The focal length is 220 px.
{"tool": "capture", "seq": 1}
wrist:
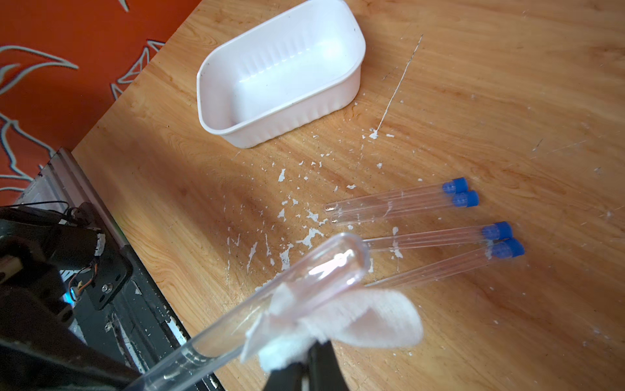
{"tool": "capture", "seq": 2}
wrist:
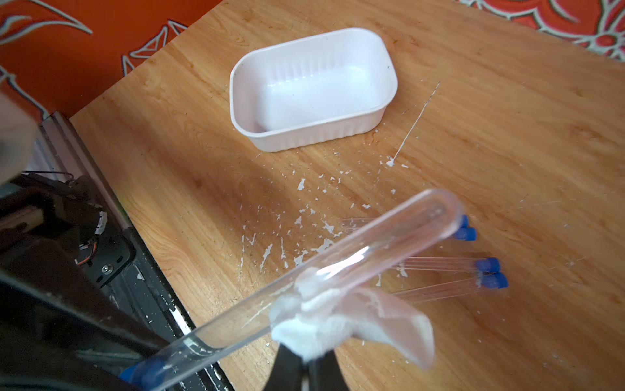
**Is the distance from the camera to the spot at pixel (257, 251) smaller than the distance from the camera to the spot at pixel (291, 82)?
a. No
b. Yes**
b

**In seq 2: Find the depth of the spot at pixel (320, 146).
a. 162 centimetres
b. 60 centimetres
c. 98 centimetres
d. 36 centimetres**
d

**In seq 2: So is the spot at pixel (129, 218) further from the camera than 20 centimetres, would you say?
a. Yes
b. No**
a

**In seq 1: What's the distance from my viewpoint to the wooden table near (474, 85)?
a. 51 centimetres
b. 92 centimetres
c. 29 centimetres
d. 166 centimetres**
c

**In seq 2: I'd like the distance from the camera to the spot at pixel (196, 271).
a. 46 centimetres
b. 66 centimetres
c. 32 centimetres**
c

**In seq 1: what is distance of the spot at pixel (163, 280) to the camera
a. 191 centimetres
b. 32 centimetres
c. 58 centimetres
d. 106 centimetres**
b

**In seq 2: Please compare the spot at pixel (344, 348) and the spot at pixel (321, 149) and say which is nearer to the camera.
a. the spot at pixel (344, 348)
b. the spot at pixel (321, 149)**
a

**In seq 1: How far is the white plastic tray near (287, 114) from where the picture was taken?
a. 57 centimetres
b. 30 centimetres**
b

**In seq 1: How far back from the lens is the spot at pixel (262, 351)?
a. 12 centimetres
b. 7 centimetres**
b

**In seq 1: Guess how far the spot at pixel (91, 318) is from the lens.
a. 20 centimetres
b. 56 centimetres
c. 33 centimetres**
c

